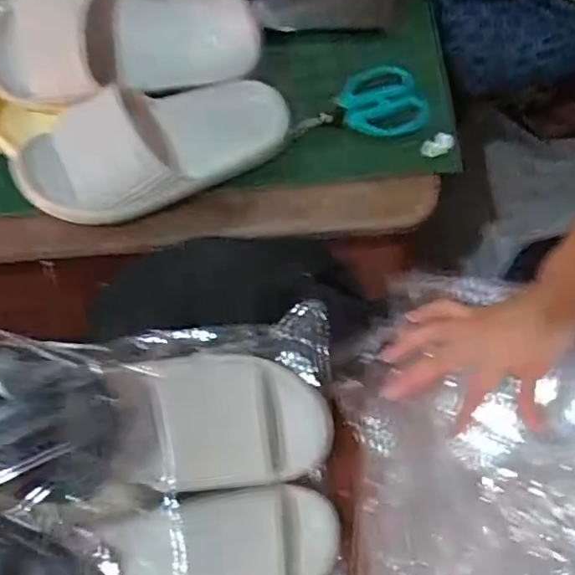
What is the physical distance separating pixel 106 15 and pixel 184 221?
0.198 metres

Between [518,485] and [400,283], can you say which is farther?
[400,283]

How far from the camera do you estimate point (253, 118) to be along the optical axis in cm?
64.1

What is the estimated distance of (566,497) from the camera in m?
0.441

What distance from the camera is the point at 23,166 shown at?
0.627 meters

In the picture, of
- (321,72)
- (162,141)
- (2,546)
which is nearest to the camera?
(2,546)

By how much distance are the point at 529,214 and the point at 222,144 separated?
2.610 ft

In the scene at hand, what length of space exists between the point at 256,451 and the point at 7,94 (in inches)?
17.65

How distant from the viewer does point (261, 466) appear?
0.477 meters

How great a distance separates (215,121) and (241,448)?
334mm

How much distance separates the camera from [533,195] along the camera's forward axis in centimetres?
119.7

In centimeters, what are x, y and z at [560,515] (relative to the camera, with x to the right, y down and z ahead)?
(22.4, 18.6, 43.7)

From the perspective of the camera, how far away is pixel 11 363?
0.452 m

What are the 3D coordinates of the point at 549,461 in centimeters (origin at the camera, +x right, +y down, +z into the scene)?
(22.3, 14.7, 46.1)

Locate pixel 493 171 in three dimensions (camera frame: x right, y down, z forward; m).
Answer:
(0.429, -0.231, 1.225)

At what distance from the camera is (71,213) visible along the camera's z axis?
2.033 feet

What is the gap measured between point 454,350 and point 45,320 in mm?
387

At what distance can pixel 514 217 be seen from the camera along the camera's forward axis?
1.198 m

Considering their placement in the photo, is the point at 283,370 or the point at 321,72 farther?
the point at 321,72

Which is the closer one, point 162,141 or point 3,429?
point 3,429

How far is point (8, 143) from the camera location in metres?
0.672

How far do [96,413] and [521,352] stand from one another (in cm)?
34.4

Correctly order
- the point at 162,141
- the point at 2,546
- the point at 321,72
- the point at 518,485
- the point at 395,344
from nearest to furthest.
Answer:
the point at 2,546, the point at 518,485, the point at 395,344, the point at 162,141, the point at 321,72
